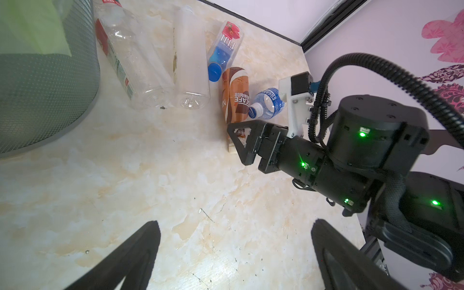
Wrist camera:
lateral offset of the red flower at pixel (231, 30) from the gripper fingers in inches? Answer in JSON. Count right as positive.
Answer:
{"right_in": -0.1}
How far past the fingertips, in the pointing direction, is the red flower at pixel (231, 30) in inches? Answer in JSON.
Answer:
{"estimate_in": 14.6}
How far ahead, along the approach direction, is the blue-labelled bottle at pixel (268, 105) from the gripper fingers in inches? Answer in JSON.
Answer:
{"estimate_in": 11.7}
Fingertips to the white cap at pixel (255, 112): how far in inches? Answer in JSON.
Answer:
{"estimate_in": 11.1}
How far across, left or right, is the blue-labelled bottle at pixel (268, 105) from the jaws in inches? Answer in JSON. Count right as positive.
Answer:
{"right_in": 3.2}
how much up/down does the arm need to go, in the gripper frame, to face the red flower at pixel (231, 30) straight on
(in inches) Answer in JSON. Positive means up.
Answer:
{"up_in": 5.0}
